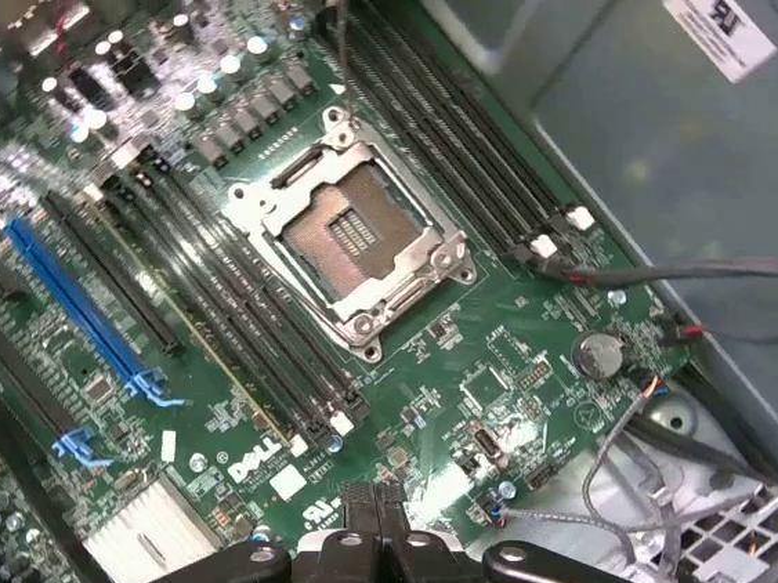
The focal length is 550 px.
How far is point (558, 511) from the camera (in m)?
0.255
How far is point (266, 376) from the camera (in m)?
0.249
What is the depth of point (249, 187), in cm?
25.1
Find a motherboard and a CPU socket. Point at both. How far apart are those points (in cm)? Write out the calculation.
Motherboard: pixel (227, 286), depth ≈ 24.7 cm
CPU socket: pixel (350, 228), depth ≈ 25.0 cm
Offset across the image ≈ 6.2 cm
Depth offset = 25.0 - 24.7 = 0.3 cm
Distance = √(offset across the image² + depth offset²) = √(6.2² + 0.3²) = 6.2 cm
